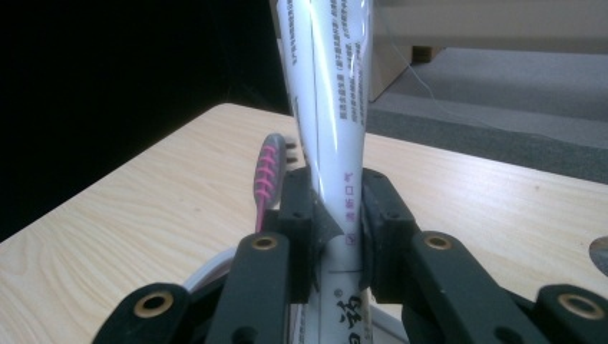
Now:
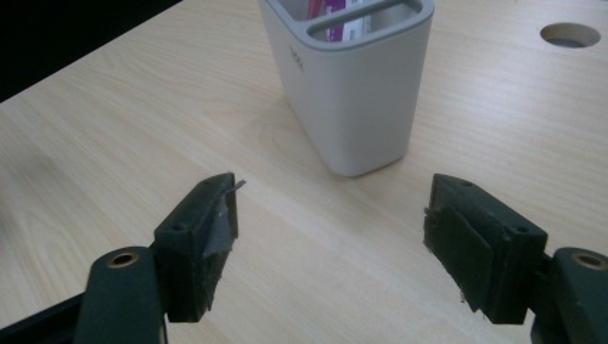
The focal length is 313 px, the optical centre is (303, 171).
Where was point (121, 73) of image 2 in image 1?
[27, 284]
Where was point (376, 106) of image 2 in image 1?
out of view
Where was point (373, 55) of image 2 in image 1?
out of view
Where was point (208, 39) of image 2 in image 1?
[152, 226]
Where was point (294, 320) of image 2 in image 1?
out of view
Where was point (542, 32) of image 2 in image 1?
[589, 249]
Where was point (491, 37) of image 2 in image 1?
[520, 258]
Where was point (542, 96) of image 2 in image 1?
out of view
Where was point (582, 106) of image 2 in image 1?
out of view
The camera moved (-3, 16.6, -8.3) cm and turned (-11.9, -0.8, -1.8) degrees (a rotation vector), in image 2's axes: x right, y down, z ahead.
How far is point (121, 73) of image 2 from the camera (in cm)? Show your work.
Same point in image 1: (27, 284)
Lens distortion: small
Without the rotation = (27, 284) rotated by (11.9, 0.8, 1.8) degrees = (45, 206)
Shift in y = 206 − 73 = 133 px
Pixels from centre = 206 − 171 = 35 px
Depth = (focal length × move down − pixels from centre × move ahead) ÷ shift = (313 × 16.6 − 35 × (-8.3)) ÷ 133 = (5195.8 − (-290.5)) ÷ 133 = 5486.3 ÷ 133 = 41.3 cm
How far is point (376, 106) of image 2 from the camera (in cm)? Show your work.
Same point in image 1: out of view, so can't triangulate
Depth by eye ≈ 19.6 cm
